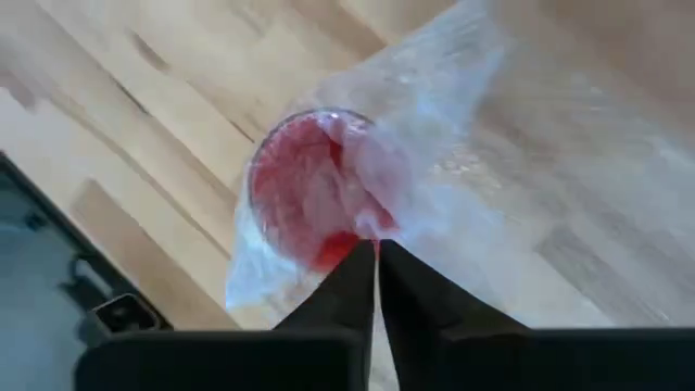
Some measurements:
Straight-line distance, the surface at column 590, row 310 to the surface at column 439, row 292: 10.4 inches.
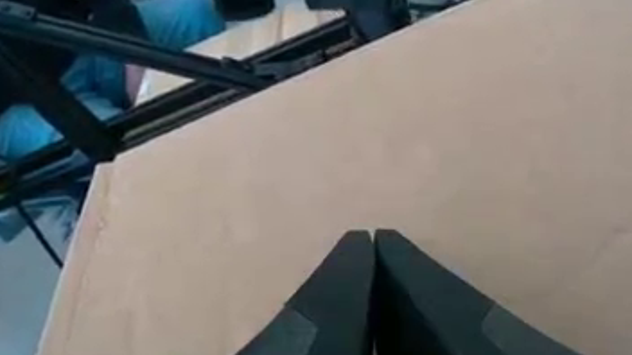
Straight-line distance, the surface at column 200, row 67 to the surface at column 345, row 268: 19.1 inches.
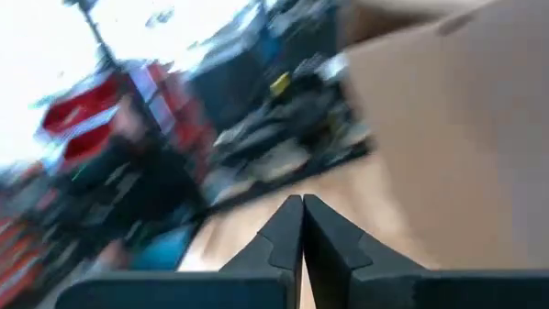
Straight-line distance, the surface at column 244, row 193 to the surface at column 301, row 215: 30.2 inches.
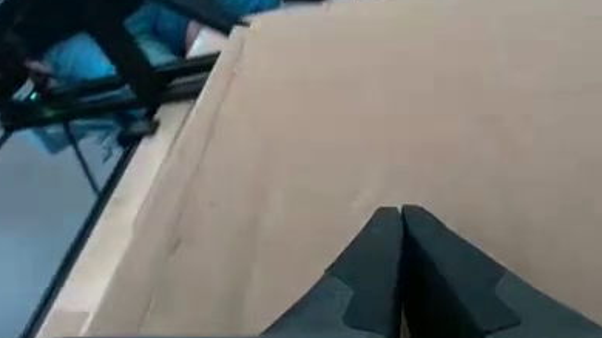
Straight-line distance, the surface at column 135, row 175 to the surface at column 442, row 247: 19.7 inches.
